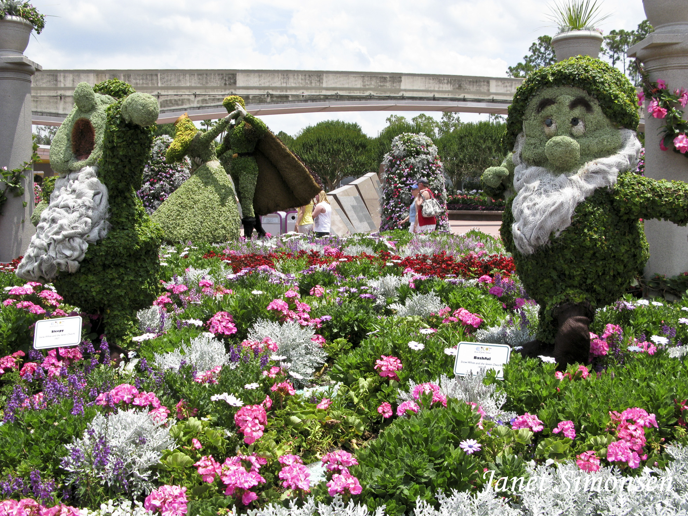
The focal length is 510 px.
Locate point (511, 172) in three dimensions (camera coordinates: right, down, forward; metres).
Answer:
(1.43, -0.73, 4.35)

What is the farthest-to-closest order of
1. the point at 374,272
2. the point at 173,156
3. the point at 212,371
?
the point at 173,156
the point at 374,272
the point at 212,371

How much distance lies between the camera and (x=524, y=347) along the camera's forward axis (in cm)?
335

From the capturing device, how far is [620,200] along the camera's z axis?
2.97 meters

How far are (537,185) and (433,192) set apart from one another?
806cm

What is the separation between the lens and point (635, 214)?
3.00 meters

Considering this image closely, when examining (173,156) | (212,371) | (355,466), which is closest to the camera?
(355,466)

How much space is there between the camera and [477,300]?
422cm

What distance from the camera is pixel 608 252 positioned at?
2974 mm

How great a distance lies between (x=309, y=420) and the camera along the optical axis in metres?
2.69

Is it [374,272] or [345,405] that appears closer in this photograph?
[345,405]

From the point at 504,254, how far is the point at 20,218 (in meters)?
6.95

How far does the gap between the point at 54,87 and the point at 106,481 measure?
23976 millimetres

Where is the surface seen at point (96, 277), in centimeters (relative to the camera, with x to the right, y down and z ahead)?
(-158, 12, 327)

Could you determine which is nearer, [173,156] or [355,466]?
[355,466]

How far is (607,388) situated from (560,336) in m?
0.48

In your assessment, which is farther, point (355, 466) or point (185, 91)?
point (185, 91)

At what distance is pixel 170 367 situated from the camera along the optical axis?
9.81 feet

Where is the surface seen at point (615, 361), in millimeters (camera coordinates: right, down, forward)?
(1659, 635, 3132)

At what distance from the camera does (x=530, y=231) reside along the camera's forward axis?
3.03 metres

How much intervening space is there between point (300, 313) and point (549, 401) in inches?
77.7

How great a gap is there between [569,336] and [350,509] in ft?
5.65

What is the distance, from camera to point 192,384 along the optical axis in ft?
8.79
